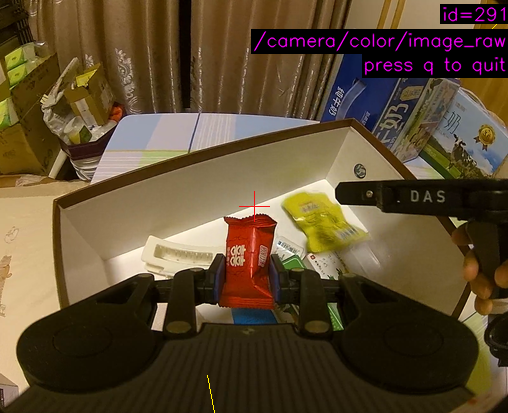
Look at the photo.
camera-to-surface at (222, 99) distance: 130.8 cm
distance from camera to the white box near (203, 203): 25.0 cm
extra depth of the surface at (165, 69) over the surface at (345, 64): 82.6 cm
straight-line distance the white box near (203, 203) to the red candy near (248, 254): 12.4 cm
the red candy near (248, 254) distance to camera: 13.9 cm
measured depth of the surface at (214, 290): 10.0 cm
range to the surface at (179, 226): 26.0 cm
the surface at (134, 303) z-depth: 6.8 cm
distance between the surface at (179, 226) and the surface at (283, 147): 14.4 cm
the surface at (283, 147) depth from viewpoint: 24.4 cm
